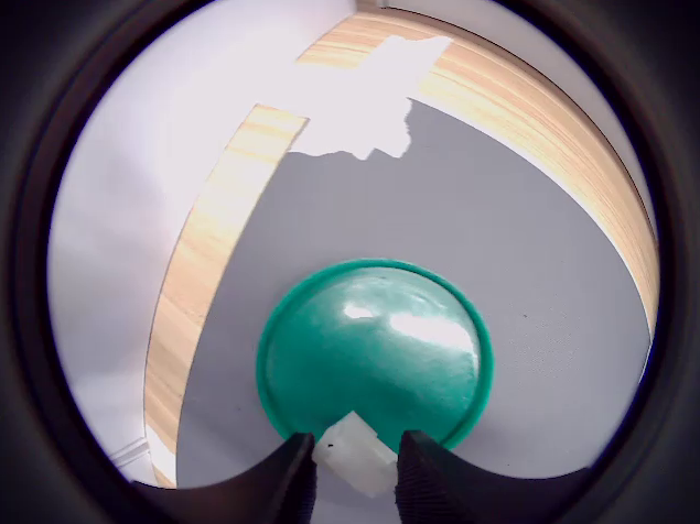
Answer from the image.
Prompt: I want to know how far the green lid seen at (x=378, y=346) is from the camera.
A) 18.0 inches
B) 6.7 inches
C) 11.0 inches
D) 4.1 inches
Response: D)

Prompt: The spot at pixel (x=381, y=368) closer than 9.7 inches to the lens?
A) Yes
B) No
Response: A)

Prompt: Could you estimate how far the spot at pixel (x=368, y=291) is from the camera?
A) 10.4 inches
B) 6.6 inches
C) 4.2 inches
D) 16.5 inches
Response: C)

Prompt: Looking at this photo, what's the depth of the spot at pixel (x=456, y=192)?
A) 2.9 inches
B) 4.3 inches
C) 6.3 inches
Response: B)

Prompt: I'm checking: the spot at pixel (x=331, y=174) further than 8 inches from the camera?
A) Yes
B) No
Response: B)

